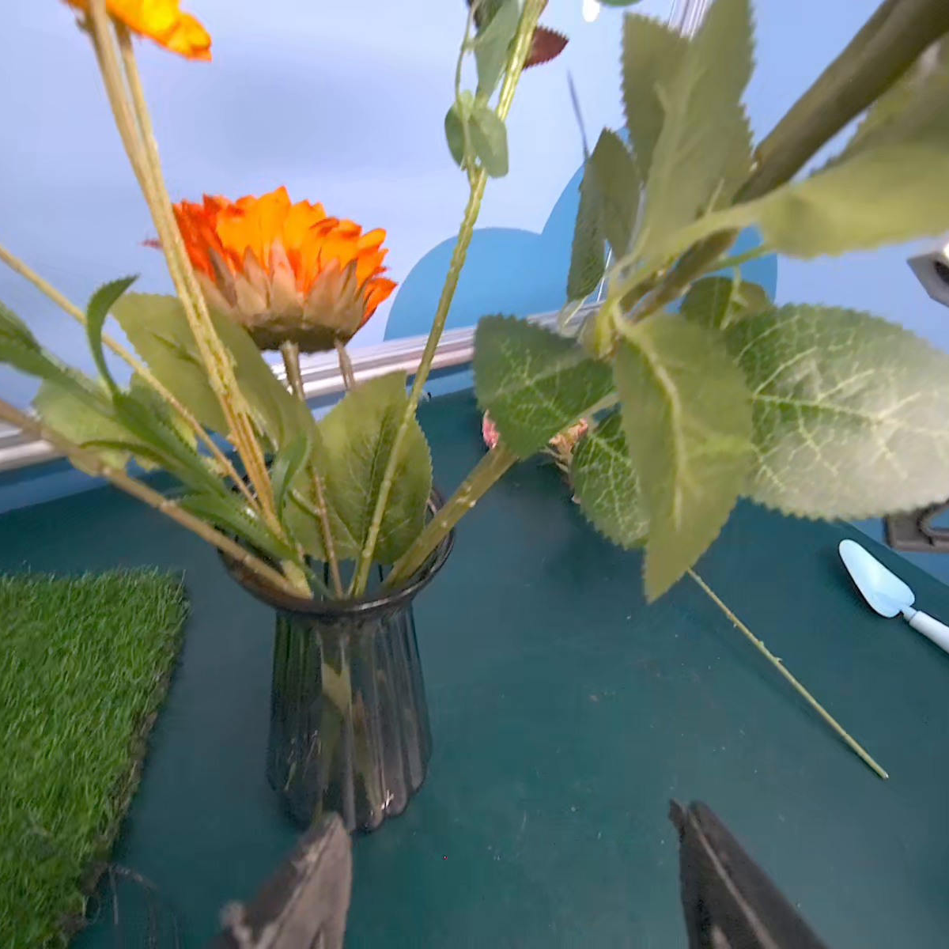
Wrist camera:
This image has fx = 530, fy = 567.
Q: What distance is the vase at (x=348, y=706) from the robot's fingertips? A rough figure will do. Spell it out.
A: eighteen centimetres
